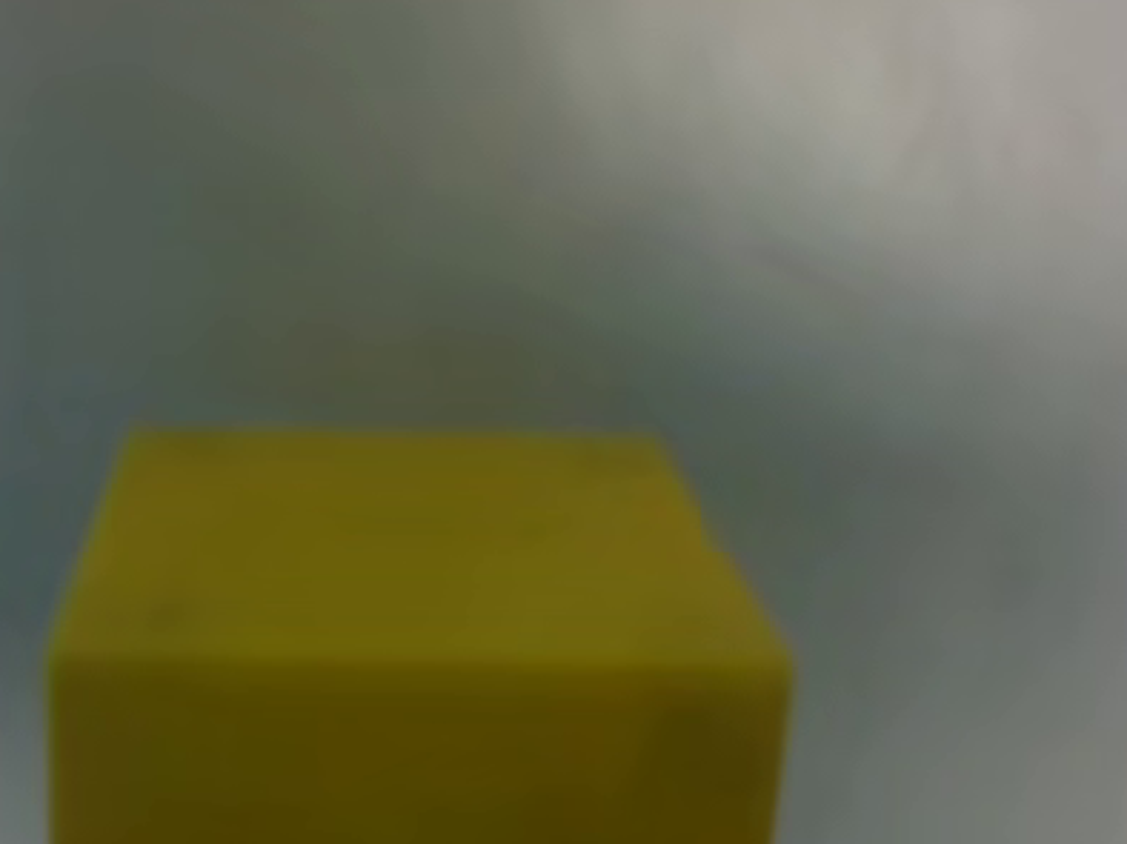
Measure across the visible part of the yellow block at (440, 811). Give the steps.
True size ≈ 4.1 cm
Edge pixels: (50, 811), (773, 811)
Apparent size = 773 − 50 = 723 px
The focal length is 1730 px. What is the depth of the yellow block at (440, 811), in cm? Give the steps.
Distance = focal length × true size ÷ apparent size = 1730 × 4.1 ÷ 723 = 9.8 cm
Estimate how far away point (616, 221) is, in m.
0.149
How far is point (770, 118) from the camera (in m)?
0.145
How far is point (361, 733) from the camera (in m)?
0.095
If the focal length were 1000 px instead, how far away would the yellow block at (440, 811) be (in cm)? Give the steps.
Distance = focal length × true size ÷ apparent size = 1000 × 4.1 ÷ 723 = 5.7 cm
